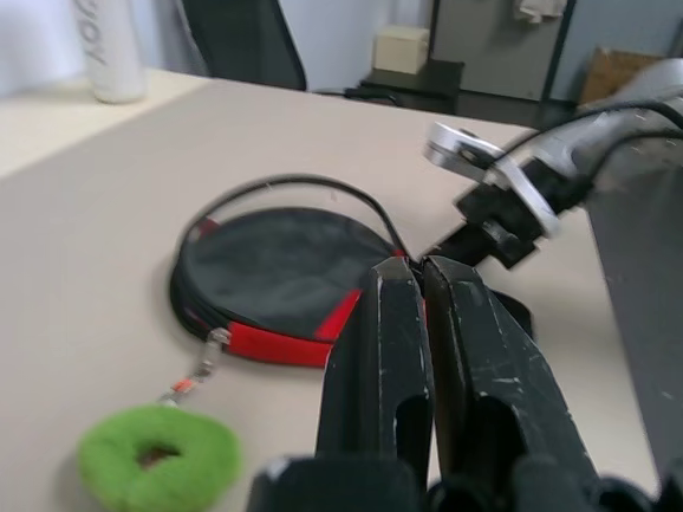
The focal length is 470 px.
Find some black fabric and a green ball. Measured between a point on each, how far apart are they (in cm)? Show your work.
Black fabric: pixel (279, 269), depth ~ 35.6 cm
Green ball: pixel (197, 449), depth ~ 22.6 cm
Difference in the image plane ~ 8.1 cm
Depth difference = 35.6 - 22.6 = 13.0 cm
Total distance = sqrt(difference in the image plane**2 + depth difference**2) = sqrt(8.1**2 + 13.0**2) = 15.3 cm
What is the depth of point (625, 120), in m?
0.300
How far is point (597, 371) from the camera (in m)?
0.304
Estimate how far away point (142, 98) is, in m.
0.712
